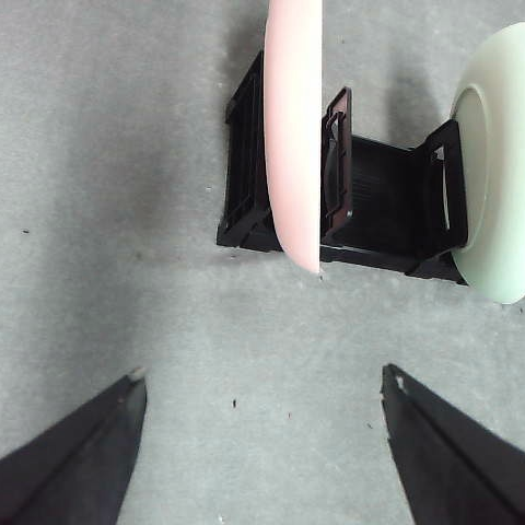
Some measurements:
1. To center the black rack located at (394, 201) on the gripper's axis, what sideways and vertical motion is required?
Right: 114 mm, down: 33 mm.
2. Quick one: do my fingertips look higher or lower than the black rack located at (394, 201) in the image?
Lower.
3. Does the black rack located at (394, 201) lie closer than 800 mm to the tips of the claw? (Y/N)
Y.
